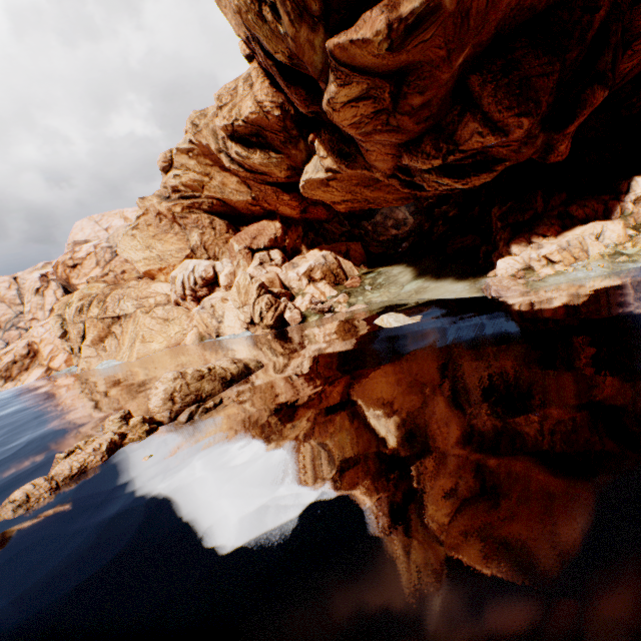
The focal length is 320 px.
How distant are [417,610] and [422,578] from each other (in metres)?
0.65

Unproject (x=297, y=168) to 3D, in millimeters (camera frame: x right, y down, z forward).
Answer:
(-3030, -20402, 43094)

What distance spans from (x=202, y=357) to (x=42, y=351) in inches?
2062

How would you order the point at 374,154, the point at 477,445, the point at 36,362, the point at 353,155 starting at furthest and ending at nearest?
the point at 36,362 > the point at 353,155 > the point at 374,154 > the point at 477,445

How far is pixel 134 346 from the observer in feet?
177

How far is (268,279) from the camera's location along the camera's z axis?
4644cm

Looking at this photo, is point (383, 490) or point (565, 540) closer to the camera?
point (565, 540)

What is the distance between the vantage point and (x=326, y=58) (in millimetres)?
21422

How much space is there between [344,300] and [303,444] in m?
32.5

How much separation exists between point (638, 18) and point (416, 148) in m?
17.1

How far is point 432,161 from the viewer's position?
91.8ft

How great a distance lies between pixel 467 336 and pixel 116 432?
22.5m

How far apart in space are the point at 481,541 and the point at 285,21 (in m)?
27.8

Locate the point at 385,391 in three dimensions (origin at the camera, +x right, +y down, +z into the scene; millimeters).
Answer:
(3263, 3566, 16188)

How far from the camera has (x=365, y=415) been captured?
47.3ft

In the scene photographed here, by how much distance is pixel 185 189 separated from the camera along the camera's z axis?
5462 centimetres

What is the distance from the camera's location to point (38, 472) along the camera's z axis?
18328mm

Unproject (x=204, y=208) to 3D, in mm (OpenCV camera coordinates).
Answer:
(-20359, -19654, 56406)

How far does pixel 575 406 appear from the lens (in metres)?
10.9

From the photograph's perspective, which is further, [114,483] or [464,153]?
[464,153]

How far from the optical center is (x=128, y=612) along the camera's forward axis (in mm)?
8062

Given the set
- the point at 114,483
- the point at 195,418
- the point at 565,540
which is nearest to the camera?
the point at 565,540

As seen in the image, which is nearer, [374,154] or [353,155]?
[374,154]
